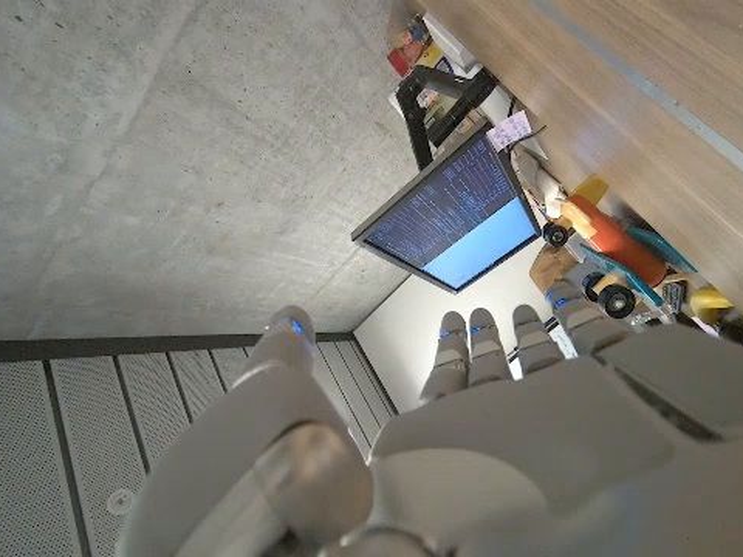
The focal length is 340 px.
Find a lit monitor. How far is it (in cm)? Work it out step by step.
Position in the image: (462, 209)
Edge pixels: (392, 260), (514, 177)
Apparent span = √((514 - 392)² + (260 - 177)²) = 148 px
Physical span ≈ 35.8 cm
Distance from the camera = focal length · physical span / apparent span = 340 · 35.8 / 148 = 82.2 cm
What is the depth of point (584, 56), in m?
0.36
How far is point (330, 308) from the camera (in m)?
2.30
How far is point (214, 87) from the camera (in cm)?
95.3
